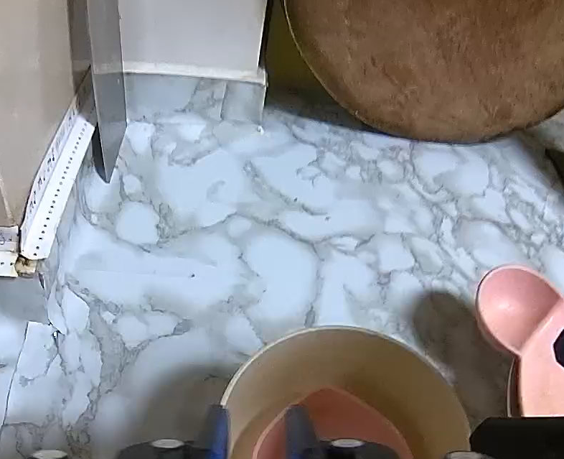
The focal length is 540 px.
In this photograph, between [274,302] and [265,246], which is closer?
[274,302]

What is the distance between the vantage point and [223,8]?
444 millimetres

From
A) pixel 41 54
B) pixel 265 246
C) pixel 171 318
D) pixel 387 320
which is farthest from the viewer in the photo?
pixel 265 246

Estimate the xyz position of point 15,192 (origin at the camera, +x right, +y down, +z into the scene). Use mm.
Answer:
(-154, -24, 285)

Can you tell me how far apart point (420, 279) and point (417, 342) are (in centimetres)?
6.3

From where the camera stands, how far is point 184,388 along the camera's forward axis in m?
0.314

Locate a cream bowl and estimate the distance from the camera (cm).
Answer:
(407, 378), 24.3 cm

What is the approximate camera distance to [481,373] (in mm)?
357

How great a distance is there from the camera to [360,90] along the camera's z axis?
50.2 cm

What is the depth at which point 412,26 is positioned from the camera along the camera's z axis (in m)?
0.455

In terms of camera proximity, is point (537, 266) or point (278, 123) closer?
point (537, 266)

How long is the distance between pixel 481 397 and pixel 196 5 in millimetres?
389

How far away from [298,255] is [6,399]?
23.3cm

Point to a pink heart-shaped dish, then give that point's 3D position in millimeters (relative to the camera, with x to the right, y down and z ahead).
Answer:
(335, 422), at (26, 91, 244)

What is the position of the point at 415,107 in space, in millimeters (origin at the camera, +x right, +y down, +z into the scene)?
(134, -125, 524)

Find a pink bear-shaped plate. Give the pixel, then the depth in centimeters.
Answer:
[514,307], 35.0 centimeters

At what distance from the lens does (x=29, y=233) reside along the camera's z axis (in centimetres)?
30.4

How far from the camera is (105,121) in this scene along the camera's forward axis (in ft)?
1.350

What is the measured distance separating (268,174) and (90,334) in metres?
0.217

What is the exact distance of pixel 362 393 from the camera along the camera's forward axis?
9.93 inches
